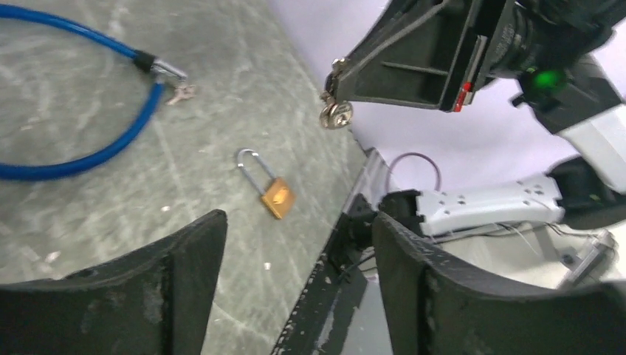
Question: Guess how far the spot at pixel x=291, y=168 is from the lens. No need to be exact.
Answer: Somewhere near 56 cm.

Question: Which is further into the scene, the spot at pixel x=155, y=191 or the small silver key seen at x=336, y=114?
Answer: My answer is the spot at pixel x=155, y=191.

Question: Please estimate how far the spot at pixel x=250, y=64 lies from the small silver key seen at x=336, y=114. No need to be exact.
Answer: Just about 42 cm.

Question: In this picture, how far from the camera is the spot at pixel x=294, y=269? No need to be exact.
Answer: Roughly 49 cm.

Question: I need the actual distance from the spot at pixel x=594, y=139 to the spot at pixel x=382, y=126, not the on-screen one. No need to be exact.
Answer: 49 cm

Question: what is distance between the spot at pixel x=155, y=191 and the spot at pixel x=365, y=282
No need to be exact.
Answer: About 41 cm apart.

Question: What's the range from the camera to the spot at pixel x=594, y=139? No need to be exact.
Answer: I'd estimate 33 cm.

Question: Taking 34 cm as the threshold, is the spot at pixel x=365, y=282 beyond it from the camera?
Answer: yes

